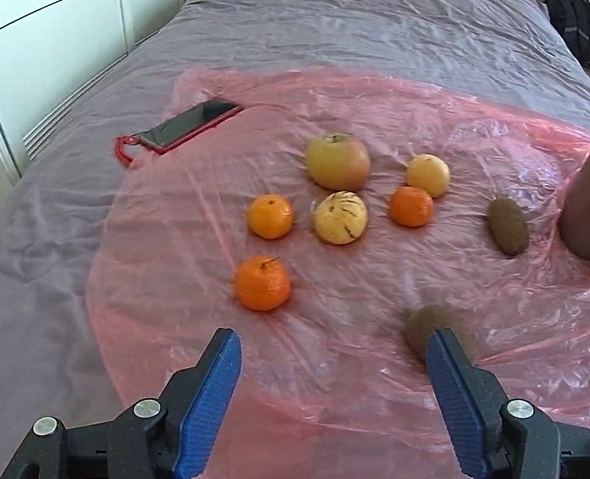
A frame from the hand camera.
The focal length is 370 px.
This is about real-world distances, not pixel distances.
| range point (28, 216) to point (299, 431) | 412 mm |
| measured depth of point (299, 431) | 221 mm |
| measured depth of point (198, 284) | 315 mm |
